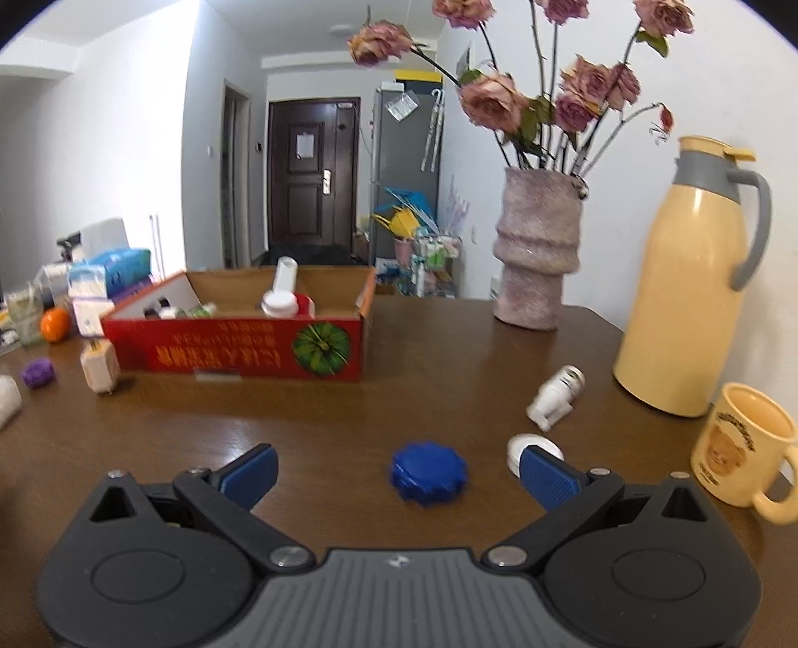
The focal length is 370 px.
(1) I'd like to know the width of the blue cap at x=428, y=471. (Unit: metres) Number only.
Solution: 0.054
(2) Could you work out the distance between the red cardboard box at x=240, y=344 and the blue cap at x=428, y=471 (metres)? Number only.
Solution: 0.232
